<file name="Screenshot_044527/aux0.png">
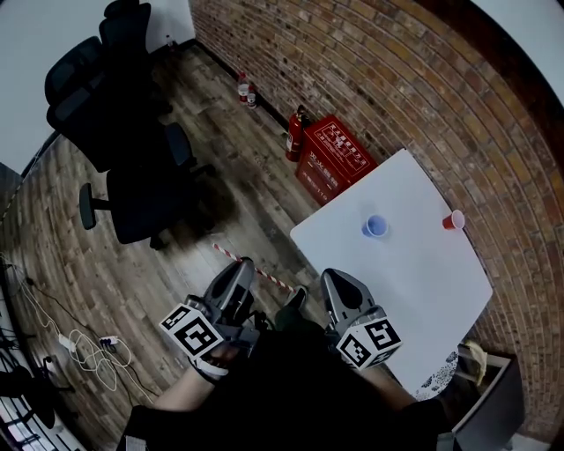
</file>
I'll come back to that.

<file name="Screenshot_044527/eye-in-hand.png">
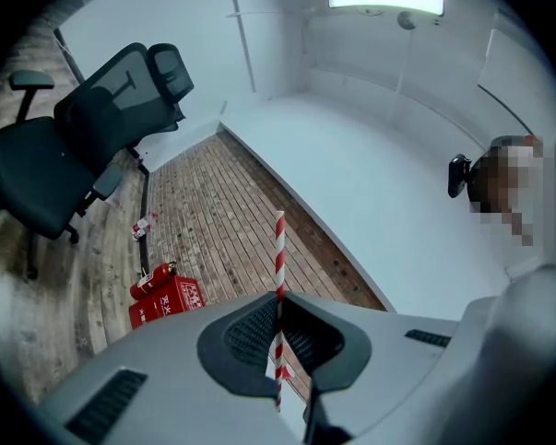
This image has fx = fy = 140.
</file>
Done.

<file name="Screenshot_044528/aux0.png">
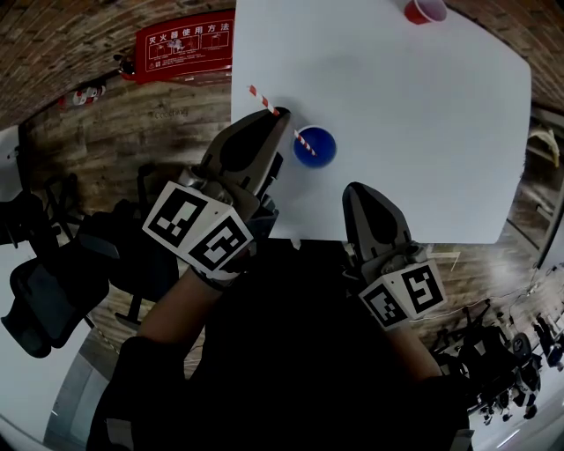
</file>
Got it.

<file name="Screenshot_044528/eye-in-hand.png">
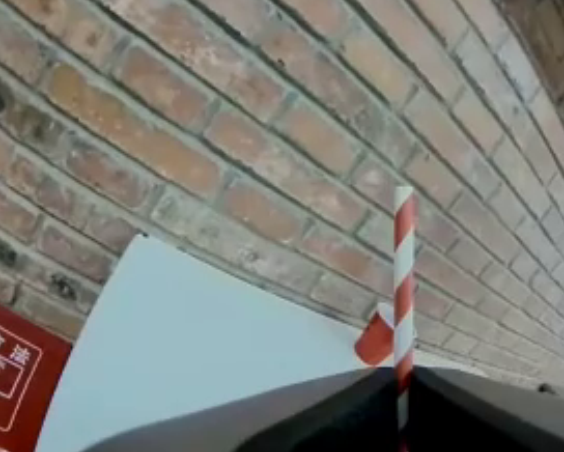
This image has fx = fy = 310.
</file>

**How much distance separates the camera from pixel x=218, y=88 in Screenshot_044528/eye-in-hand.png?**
The camera is 37.5 cm from pixel x=218, y=88 in Screenshot_044528/eye-in-hand.png.

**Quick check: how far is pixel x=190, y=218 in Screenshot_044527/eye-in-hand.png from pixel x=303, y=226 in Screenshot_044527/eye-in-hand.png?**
About 103.2 cm apart.

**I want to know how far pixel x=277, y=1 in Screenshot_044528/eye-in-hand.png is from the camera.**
33.7 cm.

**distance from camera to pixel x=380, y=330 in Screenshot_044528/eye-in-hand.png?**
Pixel x=380, y=330 in Screenshot_044528/eye-in-hand.png sits about 44.6 cm away.

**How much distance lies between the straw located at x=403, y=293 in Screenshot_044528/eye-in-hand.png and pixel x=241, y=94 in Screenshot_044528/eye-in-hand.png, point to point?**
I get 34.5 cm.

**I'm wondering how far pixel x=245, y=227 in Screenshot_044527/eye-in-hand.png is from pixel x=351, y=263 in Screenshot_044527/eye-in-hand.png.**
I'd say 81.3 cm.

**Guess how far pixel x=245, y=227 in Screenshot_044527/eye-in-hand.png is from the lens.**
I'd say 107.2 cm.

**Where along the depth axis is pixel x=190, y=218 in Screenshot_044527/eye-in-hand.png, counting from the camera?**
It's about 119.3 cm away.

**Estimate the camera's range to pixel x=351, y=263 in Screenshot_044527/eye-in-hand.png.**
The camera is 84.3 cm from pixel x=351, y=263 in Screenshot_044527/eye-in-hand.png.

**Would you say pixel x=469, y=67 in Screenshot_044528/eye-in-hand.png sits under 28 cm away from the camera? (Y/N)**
N

